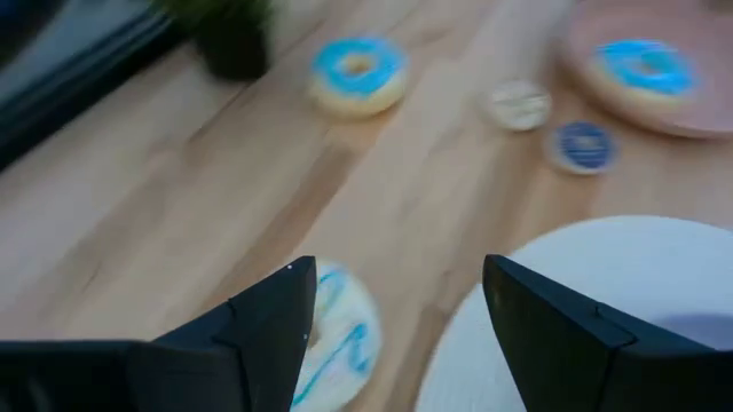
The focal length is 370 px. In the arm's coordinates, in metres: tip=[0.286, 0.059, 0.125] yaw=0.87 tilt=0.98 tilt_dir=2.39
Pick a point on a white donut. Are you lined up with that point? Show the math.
White donut: pixel (338, 337)
Where the gripper would land if lowered straight down: (374, 363)
Error right in the image ≈ -0.019 m
Error up in the image ≈ 0.010 m
Image right, in the arm's axes = (cos(yaw), sin(yaw)) = (cos(0.87), sin(0.87)) = (0.645, 0.764)
Image up, in the arm's axes = (-sin(yaw), cos(yaw)) = (-0.764, 0.645)
Move = error right × image right + error up × image up = -0.019 × (0.645, 0.764) + 0.010 × (-0.764, 0.645) = (-0.020, -0.008) m
New position = tip + move = (0.286, 0.059) + (-0.020, -0.008) = (0.266, 0.051) m
Length of the move = √((-0.020)² + (-0.008)²) = 0.022 m
Lined up (within 0.02 m)? 0.022 ≥ 0.02, so no
